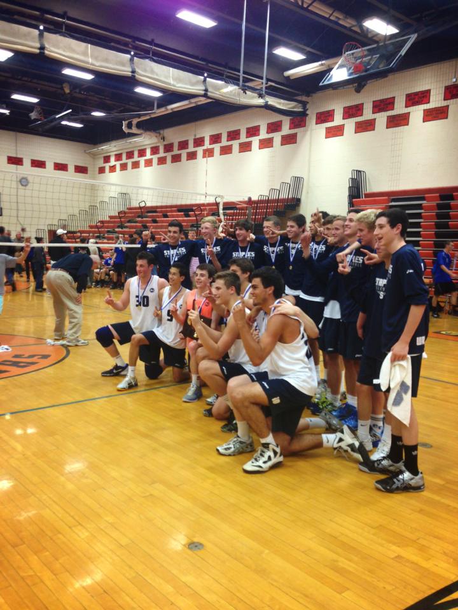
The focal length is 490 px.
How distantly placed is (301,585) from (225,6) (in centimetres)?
1144

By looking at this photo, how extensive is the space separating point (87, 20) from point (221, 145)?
8.54 meters

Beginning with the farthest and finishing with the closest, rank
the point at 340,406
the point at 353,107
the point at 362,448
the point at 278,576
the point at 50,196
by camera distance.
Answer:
the point at 50,196
the point at 353,107
the point at 340,406
the point at 362,448
the point at 278,576

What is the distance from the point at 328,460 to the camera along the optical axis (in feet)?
11.5

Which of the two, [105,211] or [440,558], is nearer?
[440,558]

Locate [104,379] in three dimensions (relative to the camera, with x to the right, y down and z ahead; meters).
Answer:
(-1.38, 0.83, 5.45)

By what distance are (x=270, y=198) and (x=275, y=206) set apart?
0.72 m

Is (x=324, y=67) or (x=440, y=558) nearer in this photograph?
(x=440, y=558)

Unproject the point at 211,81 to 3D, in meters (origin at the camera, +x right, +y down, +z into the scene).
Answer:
(-0.44, -5.60, 12.24)

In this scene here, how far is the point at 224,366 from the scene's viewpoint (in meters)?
4.12

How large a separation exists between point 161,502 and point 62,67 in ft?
46.7

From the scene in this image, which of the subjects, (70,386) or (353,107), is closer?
(70,386)

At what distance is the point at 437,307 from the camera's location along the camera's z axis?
11.4 metres

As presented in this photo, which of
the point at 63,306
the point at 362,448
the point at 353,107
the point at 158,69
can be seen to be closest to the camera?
the point at 362,448

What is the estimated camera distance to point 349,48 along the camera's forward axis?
11805mm

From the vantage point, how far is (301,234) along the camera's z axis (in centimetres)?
456

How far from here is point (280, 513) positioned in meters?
2.76

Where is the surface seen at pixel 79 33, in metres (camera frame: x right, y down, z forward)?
(-3.30, -6.00, 10.84)

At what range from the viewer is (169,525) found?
260 cm

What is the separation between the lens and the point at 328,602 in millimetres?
2037

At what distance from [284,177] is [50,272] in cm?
1099

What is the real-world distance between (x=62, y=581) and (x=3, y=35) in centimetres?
994

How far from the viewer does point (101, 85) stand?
14891 millimetres
